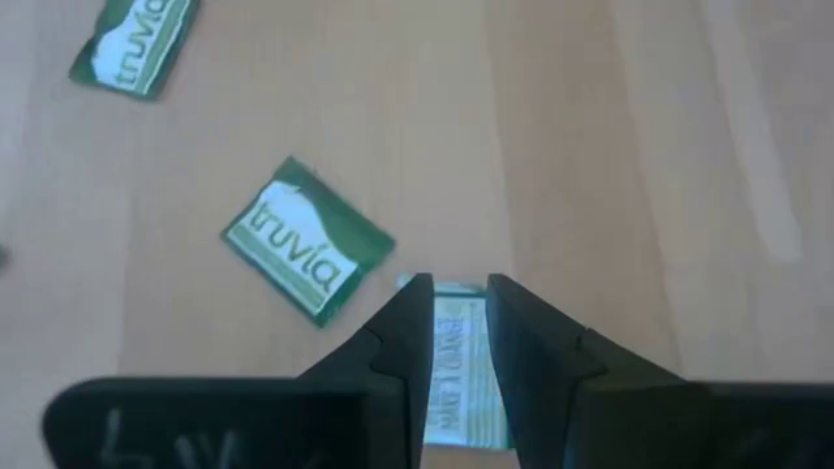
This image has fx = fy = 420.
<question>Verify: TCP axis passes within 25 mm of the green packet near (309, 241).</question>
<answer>No</answer>
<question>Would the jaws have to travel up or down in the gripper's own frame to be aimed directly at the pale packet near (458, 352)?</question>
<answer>Move the gripper down.</answer>
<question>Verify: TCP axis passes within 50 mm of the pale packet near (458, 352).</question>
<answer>Yes</answer>
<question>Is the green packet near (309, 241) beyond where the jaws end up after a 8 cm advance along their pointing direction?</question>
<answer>No</answer>
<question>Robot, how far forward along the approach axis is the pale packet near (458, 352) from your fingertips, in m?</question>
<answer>About 0.020 m along the axis.</answer>
